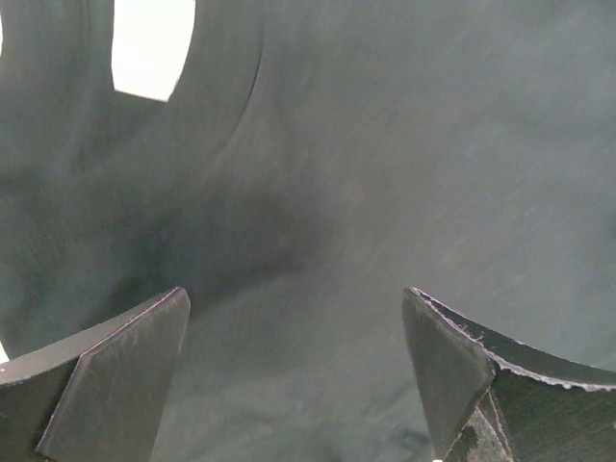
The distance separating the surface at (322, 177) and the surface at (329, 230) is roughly 2.7cm.
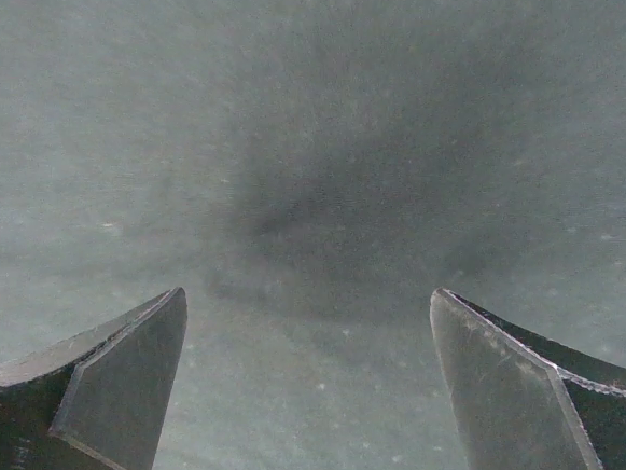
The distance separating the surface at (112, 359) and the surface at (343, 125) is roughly 10.0cm.
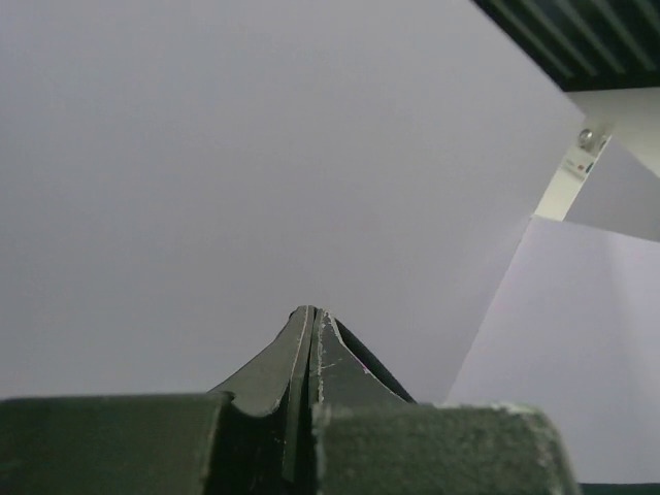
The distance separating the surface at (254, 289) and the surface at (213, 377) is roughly 18.8cm.
